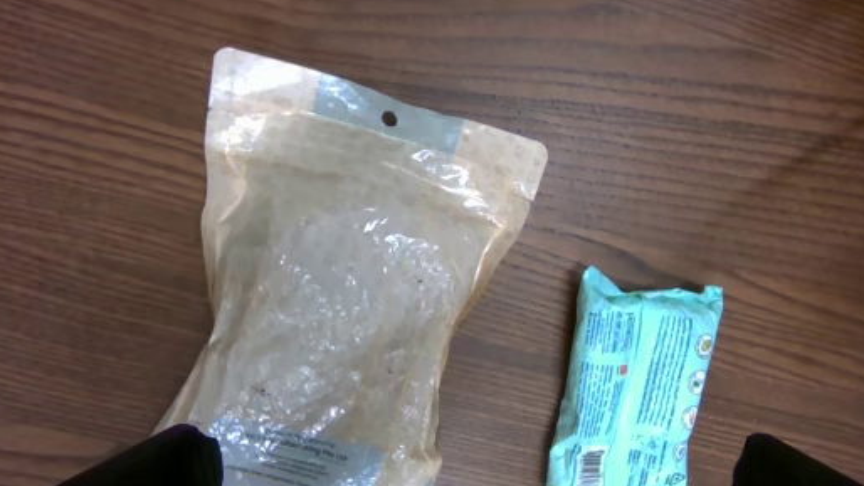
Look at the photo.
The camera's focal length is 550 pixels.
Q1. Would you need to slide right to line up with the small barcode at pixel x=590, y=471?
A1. Yes

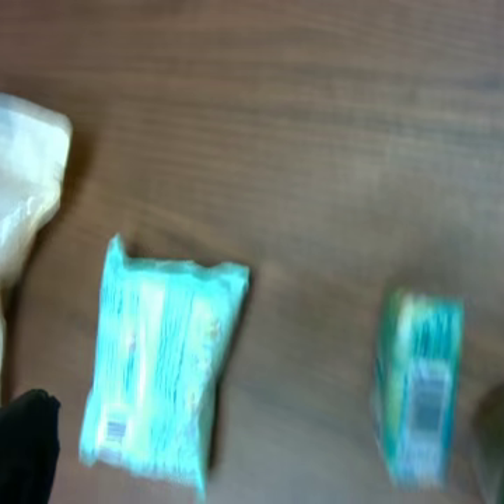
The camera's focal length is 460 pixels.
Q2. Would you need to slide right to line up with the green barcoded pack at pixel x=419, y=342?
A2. Yes

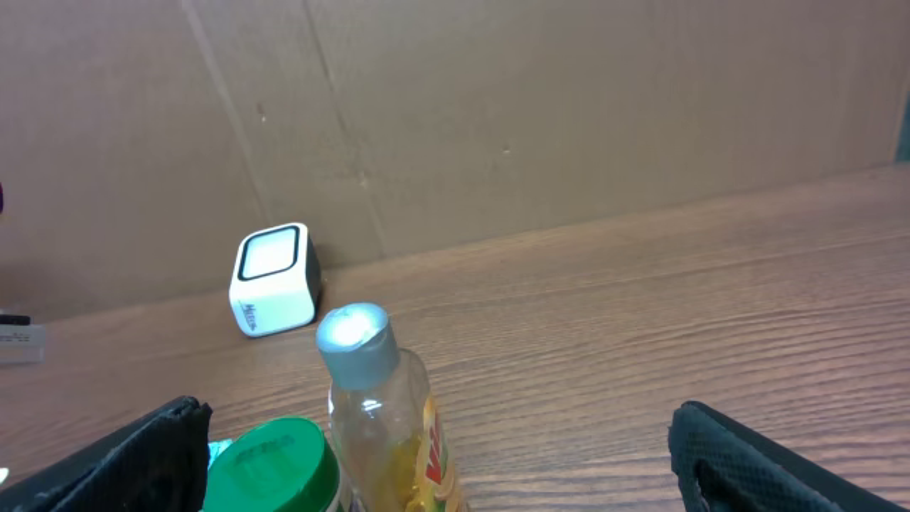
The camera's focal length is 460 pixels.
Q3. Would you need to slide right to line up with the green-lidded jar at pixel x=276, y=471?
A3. No

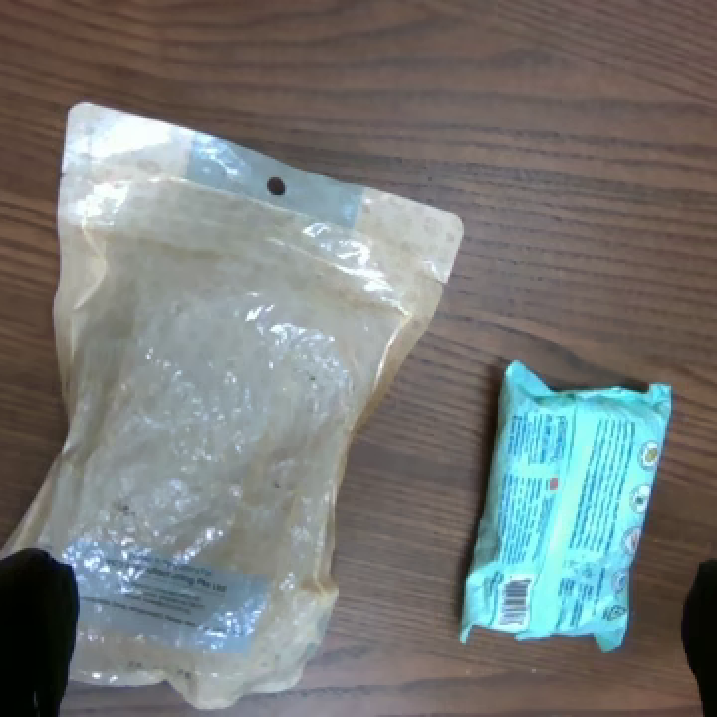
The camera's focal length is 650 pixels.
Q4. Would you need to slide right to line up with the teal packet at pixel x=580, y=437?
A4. Yes

